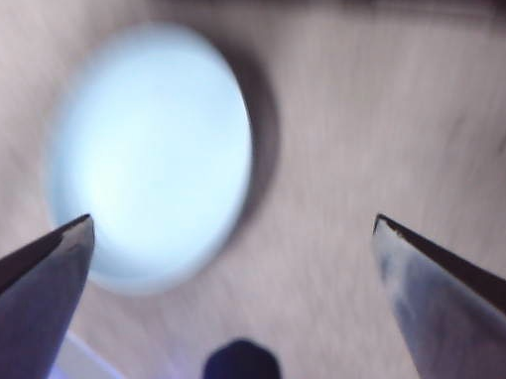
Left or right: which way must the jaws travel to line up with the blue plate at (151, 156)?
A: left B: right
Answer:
A
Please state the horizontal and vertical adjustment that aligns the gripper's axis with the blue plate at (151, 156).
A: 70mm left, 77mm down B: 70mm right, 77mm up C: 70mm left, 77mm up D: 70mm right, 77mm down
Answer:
A
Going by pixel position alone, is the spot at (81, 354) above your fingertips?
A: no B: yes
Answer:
A
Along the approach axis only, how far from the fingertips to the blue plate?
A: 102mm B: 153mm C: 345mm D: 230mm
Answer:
D
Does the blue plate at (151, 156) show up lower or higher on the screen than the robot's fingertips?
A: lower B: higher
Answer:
B
